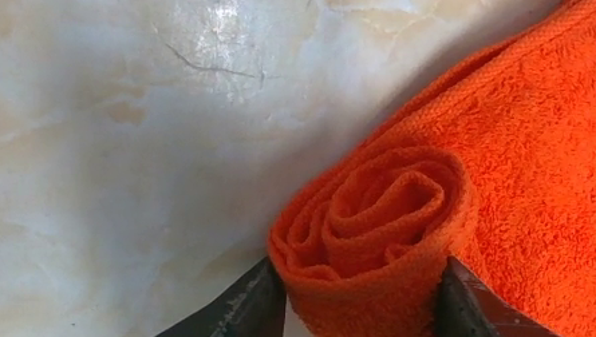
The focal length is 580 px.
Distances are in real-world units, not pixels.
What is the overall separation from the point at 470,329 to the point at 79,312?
8.5cm

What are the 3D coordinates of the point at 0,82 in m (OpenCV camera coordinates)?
(-0.052, -0.015, 0.107)

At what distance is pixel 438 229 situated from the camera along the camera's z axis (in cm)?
12.8

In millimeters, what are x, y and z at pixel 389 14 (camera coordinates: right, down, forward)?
(22, -37, 140)

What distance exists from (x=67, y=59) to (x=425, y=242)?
81mm

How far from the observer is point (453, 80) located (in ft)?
0.51

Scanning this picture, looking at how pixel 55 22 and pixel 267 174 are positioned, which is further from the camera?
pixel 267 174

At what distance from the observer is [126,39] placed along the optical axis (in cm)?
11.4

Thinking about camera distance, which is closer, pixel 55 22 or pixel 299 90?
pixel 55 22

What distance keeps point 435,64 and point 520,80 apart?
0.02 m

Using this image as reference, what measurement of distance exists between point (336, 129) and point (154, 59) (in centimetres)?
4.8

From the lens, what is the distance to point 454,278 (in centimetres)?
12.1

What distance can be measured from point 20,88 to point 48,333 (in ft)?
0.18

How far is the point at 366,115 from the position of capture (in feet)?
0.49

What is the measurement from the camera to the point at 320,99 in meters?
0.14

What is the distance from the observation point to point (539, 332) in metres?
0.09

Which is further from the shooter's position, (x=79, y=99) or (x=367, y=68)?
(x=367, y=68)

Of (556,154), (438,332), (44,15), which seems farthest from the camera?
(556,154)

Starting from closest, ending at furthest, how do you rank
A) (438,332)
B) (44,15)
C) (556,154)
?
(44,15) → (438,332) → (556,154)

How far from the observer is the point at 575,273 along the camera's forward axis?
0.19 meters

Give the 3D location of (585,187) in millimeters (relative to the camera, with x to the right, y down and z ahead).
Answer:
(93, 6, 178)

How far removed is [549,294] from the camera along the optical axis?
7.28 inches

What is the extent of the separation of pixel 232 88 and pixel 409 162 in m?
0.05
